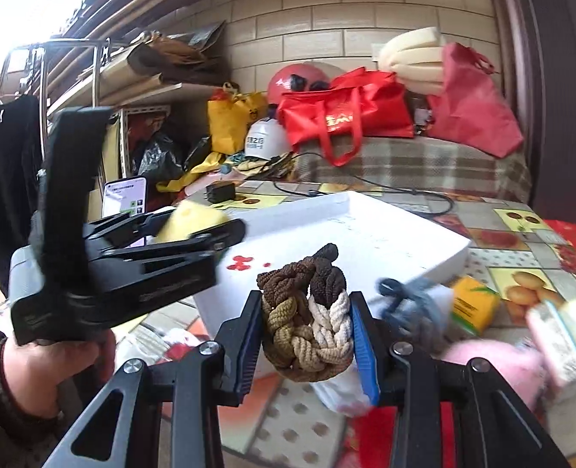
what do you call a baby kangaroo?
a joey
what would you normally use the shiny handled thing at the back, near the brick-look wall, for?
carrying things around
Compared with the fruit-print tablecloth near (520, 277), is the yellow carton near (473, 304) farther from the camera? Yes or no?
no
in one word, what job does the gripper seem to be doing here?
tidying
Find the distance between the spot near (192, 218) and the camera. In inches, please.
7.9in
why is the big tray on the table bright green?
it isn't green, the tray is white.
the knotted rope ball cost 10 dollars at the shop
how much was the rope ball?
10 dollars
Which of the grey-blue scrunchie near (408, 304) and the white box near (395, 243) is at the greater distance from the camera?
the white box
